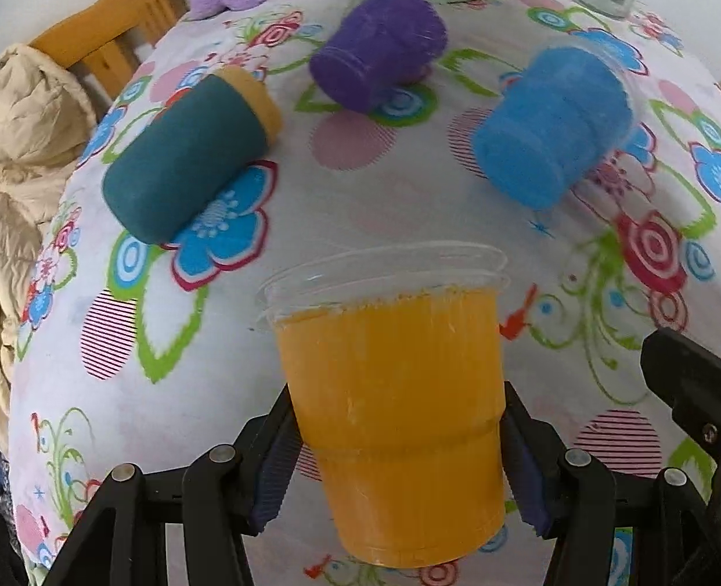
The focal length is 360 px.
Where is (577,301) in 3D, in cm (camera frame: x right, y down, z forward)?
(10.4, 0.4, 14.8)

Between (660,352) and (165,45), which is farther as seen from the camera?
(165,45)

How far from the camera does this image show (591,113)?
12.3 centimetres

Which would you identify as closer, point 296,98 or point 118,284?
point 118,284

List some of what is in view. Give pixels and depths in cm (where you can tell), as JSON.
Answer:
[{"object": "orange cup", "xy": [393, 398], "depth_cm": 7.6}, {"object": "wooden chair", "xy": [121, 20]}]

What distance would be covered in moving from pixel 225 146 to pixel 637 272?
23.3cm

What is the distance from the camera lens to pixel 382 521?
0.078 metres

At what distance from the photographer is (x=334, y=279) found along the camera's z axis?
0.262ft

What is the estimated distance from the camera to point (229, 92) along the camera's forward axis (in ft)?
0.535

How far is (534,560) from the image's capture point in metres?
0.110

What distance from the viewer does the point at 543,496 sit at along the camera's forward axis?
6.0 cm

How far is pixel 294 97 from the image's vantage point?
0.230 meters

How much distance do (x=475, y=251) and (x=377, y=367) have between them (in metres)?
0.105

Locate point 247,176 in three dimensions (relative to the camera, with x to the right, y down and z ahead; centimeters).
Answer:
(-7.2, -7.2, 20.6)

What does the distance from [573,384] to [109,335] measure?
25.8 cm

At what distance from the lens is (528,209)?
169mm

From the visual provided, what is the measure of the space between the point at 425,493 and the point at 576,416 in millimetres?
97

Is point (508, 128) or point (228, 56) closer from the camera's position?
point (508, 128)
